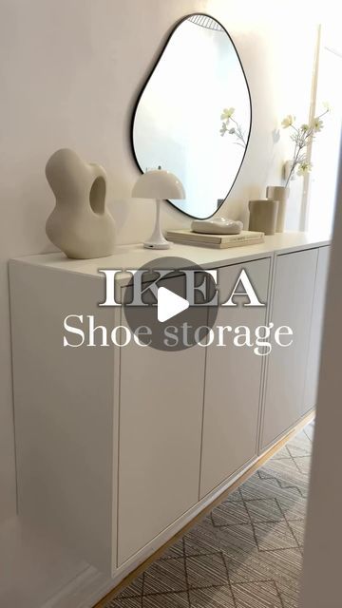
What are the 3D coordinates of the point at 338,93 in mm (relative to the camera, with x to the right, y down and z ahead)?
(964, -1210, 3045)

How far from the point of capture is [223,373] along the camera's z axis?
5.41 feet

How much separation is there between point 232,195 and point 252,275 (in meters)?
0.70

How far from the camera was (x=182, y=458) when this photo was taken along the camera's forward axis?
1.53m

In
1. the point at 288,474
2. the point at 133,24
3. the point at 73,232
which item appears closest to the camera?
the point at 73,232

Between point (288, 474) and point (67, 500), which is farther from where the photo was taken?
point (288, 474)

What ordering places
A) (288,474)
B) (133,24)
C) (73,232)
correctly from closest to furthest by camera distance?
(73,232) → (133,24) → (288,474)

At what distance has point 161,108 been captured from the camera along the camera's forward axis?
1.78 metres

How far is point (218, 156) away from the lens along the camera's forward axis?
2129mm

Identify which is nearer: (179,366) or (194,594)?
(179,366)

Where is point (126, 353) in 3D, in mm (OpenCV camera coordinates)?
(-106, 119, 1265)

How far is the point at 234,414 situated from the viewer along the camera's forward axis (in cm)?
174

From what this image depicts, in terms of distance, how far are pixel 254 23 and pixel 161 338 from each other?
157 cm

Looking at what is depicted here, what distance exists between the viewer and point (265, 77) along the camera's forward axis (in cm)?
237

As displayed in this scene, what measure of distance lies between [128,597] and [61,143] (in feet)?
4.77

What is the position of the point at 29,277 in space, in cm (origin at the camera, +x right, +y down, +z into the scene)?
(-36, -7, 135)

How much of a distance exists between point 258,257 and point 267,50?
117 centimetres

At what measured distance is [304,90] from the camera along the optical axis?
8.88ft

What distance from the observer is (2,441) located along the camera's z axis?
4.89 feet

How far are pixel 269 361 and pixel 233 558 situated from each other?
72 centimetres

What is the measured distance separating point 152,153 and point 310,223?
61.3 inches

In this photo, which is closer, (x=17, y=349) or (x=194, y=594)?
(x=17, y=349)

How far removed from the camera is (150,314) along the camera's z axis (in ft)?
4.37
